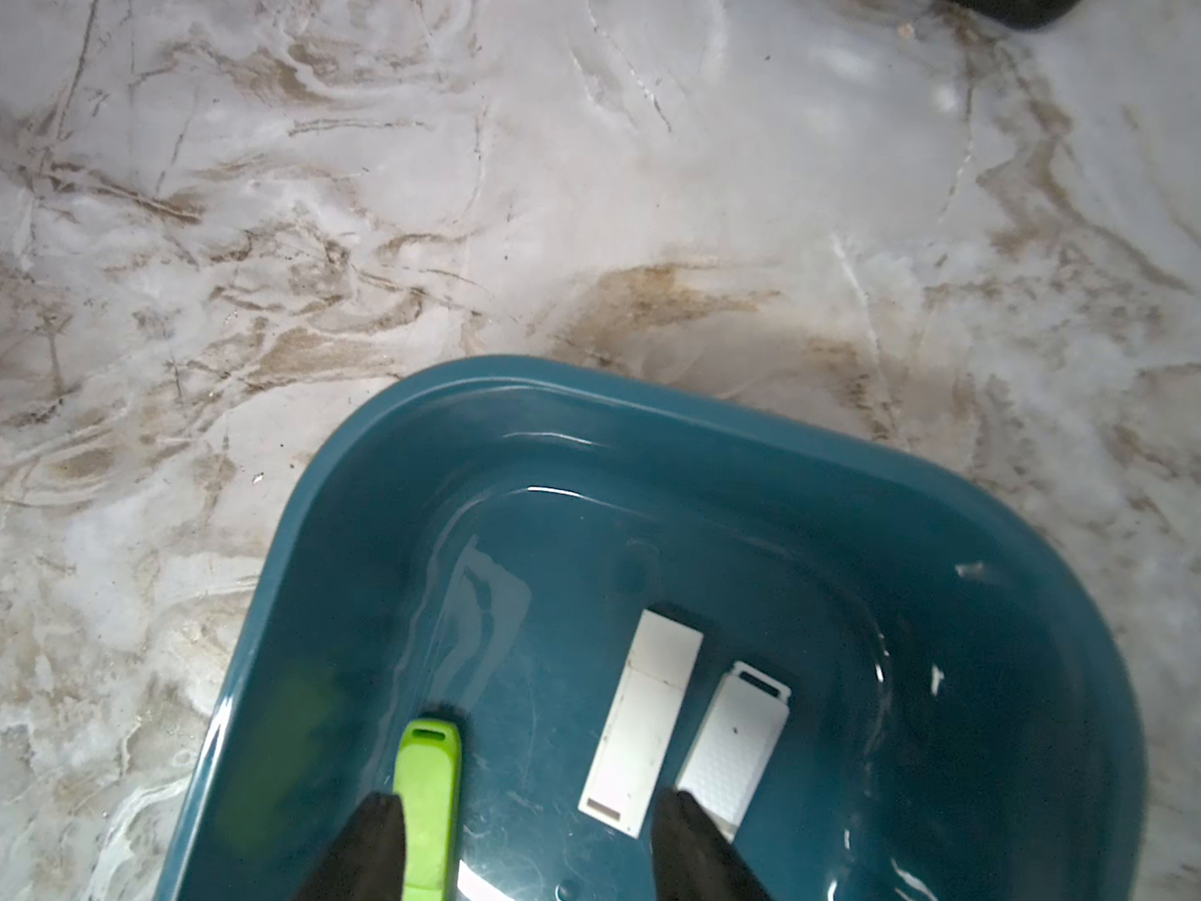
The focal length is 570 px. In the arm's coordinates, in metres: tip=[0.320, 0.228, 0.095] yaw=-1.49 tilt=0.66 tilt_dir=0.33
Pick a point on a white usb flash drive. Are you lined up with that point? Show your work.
White usb flash drive: at (624, 769)
Spot straight below the gripper: (583, 728)
Error right in the picture ≈ 0.011 m
Error up in the picture ≈ -0.008 m
Picture right, in the arm's axes = (cos(yaw), sin(yaw)) = (cos(-1.49), sin(-1.49)) = (0.081, -0.997)
Picture up, in the arm's axes = (-sin(yaw), cos(yaw)) = (0.997, 0.081)
Move = error right · picture right + error up · picture up = 0.011 · (0.081, -0.997) + (-0.008) · (0.997, 0.081) = (-0.007, -0.012) m
New position = tip + move = (0.320, 0.228) + (-0.007, -0.012) = (0.313, 0.216) m
Distance to move = √((-0.007)² + (-0.012)²) = 0.014 m
Lined up (within 0.02 m)? 0.014 < 0.02, so yes
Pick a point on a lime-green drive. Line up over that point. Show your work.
Lime-green drive: at (433, 751)
Spot straight below the gripper: (583, 728)
Error right in the picture ≈ -0.043 m
Error up in the picture ≈ -0.006 m
Picture right, in the arm's axes = (cos(yaw), sin(yaw)) = (cos(-1.49), sin(-1.49)) = (0.081, -0.997)
Picture up, in the arm's axes = (-sin(yaw), cos(yaw)) = (0.997, 0.081)
Move = error right · picture right + error up · picture up = -0.043 · (0.081, -0.997) + (-0.006) · (0.997, 0.081) = (-0.009, 0.042) m
New position = tip + move = (0.320, 0.228) + (-0.009, 0.042) = (0.311, 0.270) m
Distance to move = √((-0.009)² + 0.042²) = 0.043 m
Lined up to begin with (within 0.02 m)? 0.043 ≥ 0.02, so no
